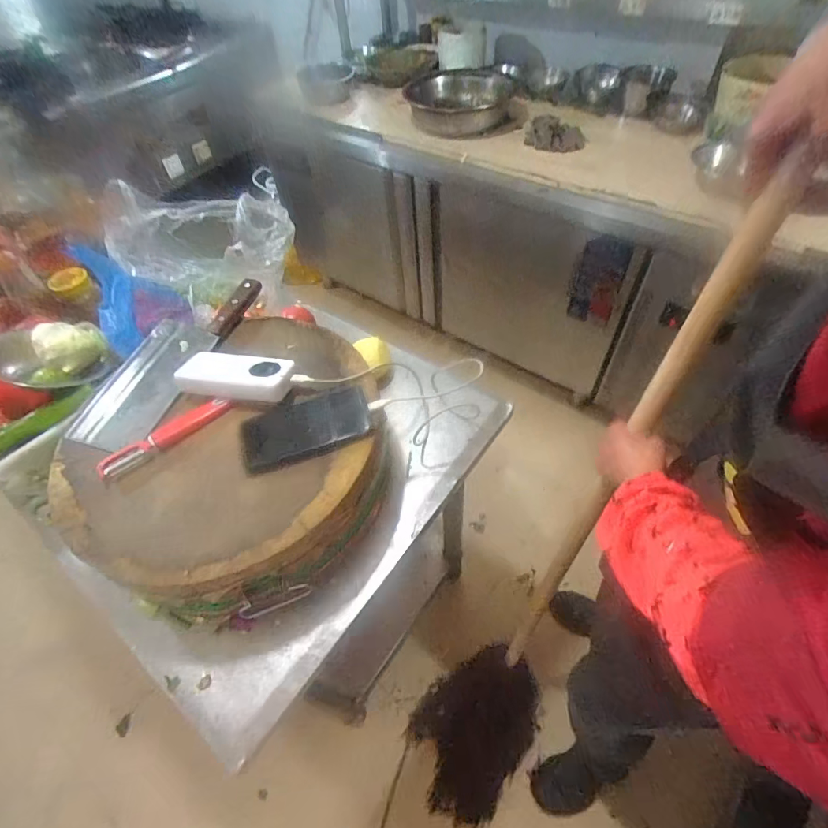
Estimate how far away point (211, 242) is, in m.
0.78
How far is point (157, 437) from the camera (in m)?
0.57
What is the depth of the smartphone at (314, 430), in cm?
56.0
